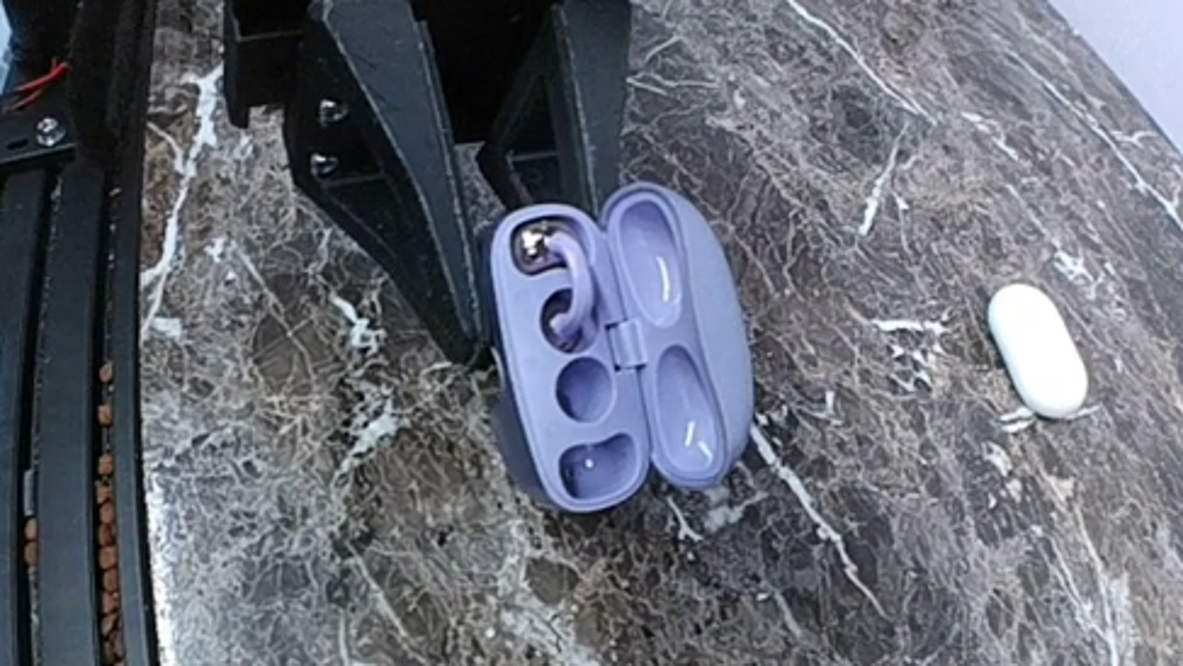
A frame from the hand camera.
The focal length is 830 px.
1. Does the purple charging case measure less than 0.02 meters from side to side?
No.
